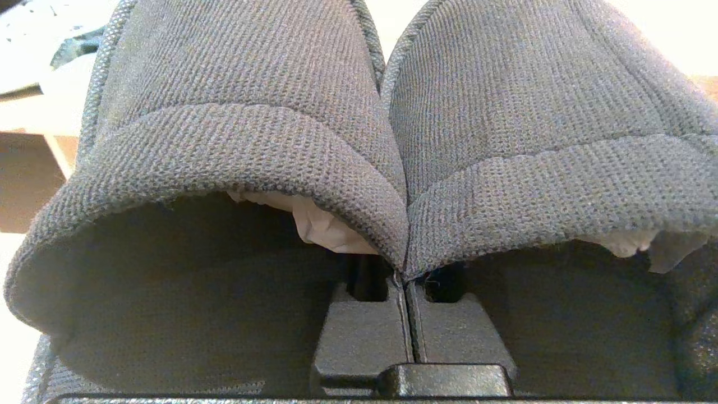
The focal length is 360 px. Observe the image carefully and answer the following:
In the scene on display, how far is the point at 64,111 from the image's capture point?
0.716 m

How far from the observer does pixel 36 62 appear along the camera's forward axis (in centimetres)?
76.6

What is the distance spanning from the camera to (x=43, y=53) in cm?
76.4
